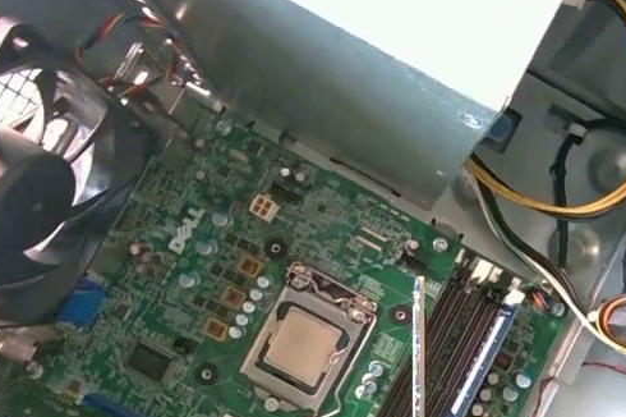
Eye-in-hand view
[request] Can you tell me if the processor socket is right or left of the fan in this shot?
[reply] right
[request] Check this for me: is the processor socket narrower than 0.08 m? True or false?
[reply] True
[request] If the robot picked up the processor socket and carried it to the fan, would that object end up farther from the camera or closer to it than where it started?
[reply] closer
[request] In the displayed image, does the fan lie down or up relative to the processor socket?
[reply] up
